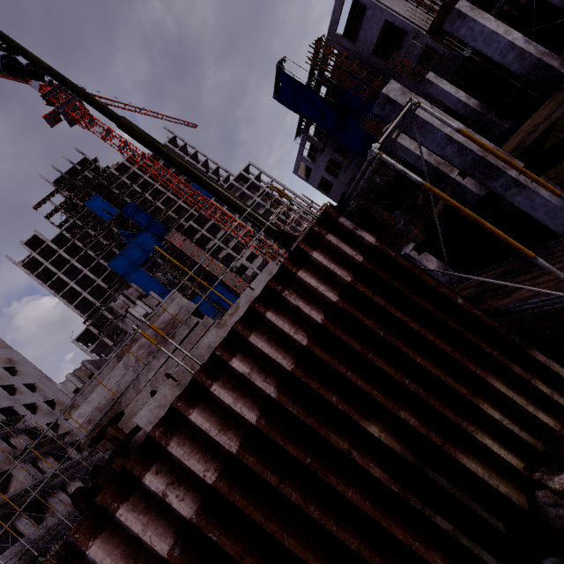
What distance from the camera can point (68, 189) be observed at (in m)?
77.7

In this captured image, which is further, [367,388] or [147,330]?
[147,330]

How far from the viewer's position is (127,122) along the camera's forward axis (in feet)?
23.5

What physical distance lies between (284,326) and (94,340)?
251 feet

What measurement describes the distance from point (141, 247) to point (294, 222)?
128 feet

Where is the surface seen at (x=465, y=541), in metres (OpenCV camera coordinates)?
(2.86, 4.03, 4.38)

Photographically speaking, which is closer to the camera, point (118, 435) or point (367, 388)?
point (367, 388)

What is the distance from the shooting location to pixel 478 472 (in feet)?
15.4

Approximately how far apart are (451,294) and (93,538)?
700 cm

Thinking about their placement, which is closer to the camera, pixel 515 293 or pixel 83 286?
pixel 515 293

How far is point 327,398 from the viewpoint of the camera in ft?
15.5

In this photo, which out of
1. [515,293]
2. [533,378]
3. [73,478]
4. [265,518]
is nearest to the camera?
[265,518]

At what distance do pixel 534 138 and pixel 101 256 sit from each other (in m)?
79.7

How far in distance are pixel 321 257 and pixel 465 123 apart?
23.5 metres

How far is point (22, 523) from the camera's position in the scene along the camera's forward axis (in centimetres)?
2302

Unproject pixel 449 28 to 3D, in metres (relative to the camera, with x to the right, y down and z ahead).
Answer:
(5.68, -8.57, 9.54)

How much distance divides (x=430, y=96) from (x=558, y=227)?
967 inches

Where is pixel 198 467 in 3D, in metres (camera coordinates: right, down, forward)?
(-1.25, 2.78, 4.22)

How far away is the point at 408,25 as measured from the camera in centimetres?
2281

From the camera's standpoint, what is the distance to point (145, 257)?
68125 millimetres

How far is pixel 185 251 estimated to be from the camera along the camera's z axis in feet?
212

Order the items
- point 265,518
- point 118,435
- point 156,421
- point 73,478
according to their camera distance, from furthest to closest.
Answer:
point 73,478
point 118,435
point 156,421
point 265,518

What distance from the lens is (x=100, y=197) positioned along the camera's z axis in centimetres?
7106
